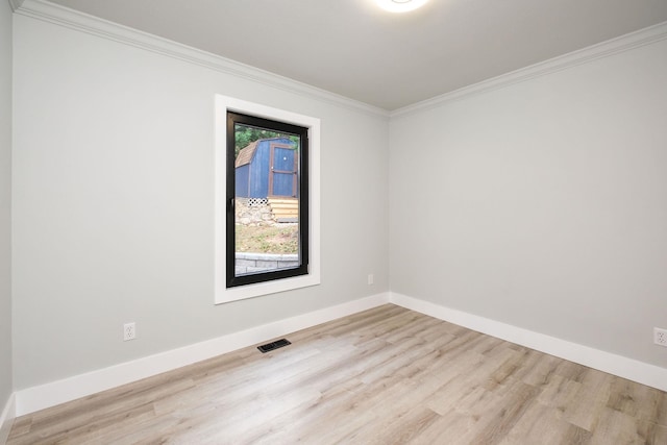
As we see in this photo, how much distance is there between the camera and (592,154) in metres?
2.39

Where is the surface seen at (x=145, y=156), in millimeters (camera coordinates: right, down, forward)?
(-1397, -488, 2230)

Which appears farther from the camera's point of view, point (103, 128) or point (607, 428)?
point (103, 128)

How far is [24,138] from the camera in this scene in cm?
182

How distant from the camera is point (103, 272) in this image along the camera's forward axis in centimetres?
207

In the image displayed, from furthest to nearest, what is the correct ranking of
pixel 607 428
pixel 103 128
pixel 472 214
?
pixel 472 214 → pixel 103 128 → pixel 607 428

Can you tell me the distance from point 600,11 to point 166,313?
144 inches

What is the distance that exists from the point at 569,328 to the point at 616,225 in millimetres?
915

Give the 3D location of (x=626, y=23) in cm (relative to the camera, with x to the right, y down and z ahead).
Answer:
(199, -135, 204)

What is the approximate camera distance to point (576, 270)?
2.47 m

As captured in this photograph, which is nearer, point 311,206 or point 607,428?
point 607,428

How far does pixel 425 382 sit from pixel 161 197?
241cm

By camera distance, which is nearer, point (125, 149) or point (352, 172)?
point (125, 149)

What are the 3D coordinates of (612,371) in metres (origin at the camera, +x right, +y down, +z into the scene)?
(2.12, 1.13, 2.29)

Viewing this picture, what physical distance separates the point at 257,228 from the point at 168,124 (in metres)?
1.16

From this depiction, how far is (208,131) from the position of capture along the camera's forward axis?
2.51 m

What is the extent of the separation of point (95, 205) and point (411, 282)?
3234 mm

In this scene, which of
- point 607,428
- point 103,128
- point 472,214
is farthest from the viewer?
point 472,214

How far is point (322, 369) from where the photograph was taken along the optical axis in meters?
2.33

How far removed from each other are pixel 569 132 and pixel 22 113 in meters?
3.91

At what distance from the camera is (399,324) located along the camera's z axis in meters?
3.25

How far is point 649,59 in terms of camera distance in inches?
84.6

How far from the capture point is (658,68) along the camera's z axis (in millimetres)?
2117
